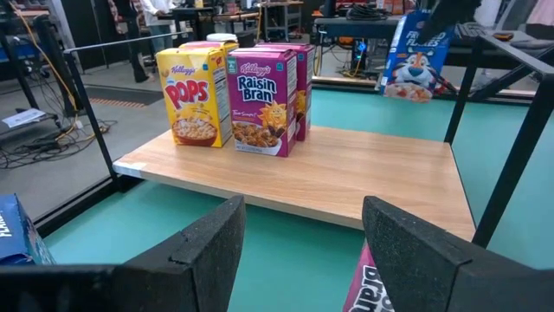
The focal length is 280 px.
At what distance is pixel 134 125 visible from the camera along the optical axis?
258.5cm

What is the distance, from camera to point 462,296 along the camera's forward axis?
0.182ft

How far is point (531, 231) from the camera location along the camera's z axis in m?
0.291

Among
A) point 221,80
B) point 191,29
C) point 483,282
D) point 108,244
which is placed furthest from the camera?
point 191,29

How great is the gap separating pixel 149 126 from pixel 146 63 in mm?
1741

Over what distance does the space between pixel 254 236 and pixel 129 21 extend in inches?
163.67

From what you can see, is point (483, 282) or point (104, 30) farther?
point (104, 30)

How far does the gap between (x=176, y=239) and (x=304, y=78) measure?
31.1 cm

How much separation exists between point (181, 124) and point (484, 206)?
1.279 feet

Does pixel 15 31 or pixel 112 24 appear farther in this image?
pixel 112 24

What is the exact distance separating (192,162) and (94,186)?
135 millimetres

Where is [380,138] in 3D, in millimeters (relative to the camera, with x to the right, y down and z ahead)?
(143, -29, 397)

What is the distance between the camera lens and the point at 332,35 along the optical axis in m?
1.109

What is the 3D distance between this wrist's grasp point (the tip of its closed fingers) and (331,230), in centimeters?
20.5

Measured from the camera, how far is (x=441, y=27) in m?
0.385

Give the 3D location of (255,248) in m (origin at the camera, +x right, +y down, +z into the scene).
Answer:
(-0.024, 0.090, 0.283)

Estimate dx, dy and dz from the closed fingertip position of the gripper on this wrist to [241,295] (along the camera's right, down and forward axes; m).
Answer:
(-0.042, 0.098, 0.130)

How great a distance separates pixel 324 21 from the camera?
1103 mm

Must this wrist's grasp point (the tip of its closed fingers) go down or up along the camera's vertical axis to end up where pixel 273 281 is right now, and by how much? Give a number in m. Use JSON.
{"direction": "down", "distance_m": 0.090}

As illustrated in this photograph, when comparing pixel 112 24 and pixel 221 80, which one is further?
pixel 112 24

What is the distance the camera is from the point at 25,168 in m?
2.011

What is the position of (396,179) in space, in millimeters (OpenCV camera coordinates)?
(129, 23, 308)

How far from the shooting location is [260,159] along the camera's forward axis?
1.155 ft

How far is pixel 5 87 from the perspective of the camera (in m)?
3.302

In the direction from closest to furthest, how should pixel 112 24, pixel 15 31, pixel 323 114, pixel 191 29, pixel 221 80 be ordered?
pixel 221 80 → pixel 323 114 → pixel 15 31 → pixel 191 29 → pixel 112 24

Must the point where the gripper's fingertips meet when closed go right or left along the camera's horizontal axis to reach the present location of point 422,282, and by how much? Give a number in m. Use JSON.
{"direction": "right", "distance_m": 0.025}

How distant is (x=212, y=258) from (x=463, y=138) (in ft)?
1.737
